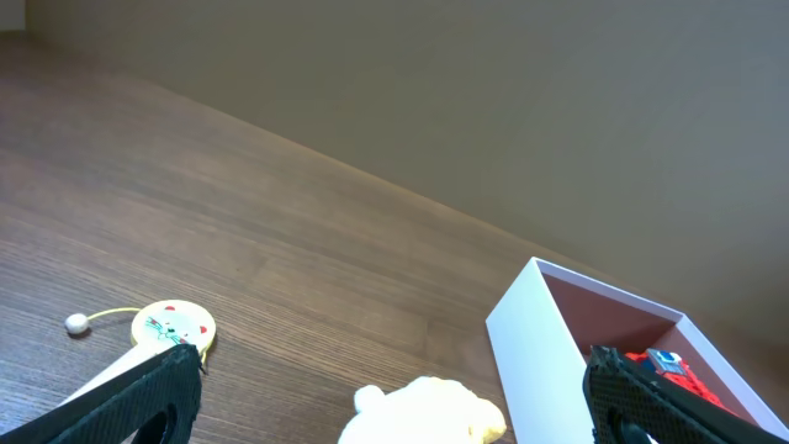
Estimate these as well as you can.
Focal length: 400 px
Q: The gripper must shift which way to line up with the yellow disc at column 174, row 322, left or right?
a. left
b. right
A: a
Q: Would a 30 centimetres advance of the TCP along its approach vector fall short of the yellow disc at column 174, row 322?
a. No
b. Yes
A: a
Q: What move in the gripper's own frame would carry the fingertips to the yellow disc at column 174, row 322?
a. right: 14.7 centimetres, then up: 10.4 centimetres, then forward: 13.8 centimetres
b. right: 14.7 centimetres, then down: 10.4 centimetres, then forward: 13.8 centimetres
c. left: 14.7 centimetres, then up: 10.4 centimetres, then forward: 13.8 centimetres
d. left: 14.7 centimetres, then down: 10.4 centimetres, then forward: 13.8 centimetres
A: d
